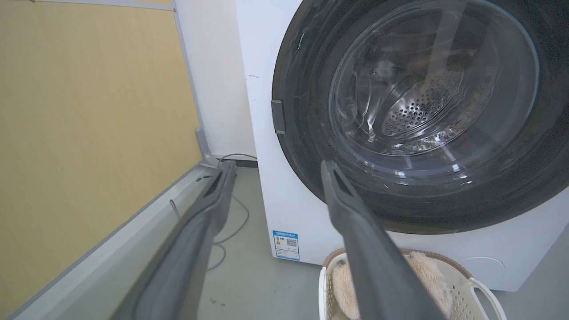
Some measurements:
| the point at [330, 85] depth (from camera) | 39 cm |
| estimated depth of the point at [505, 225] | 41 cm |
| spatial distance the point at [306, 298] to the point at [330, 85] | 53 cm |
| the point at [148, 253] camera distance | 74 cm |
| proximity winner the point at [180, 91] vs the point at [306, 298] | The point at [306, 298] |
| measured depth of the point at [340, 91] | 40 cm |
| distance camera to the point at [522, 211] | 34 cm |
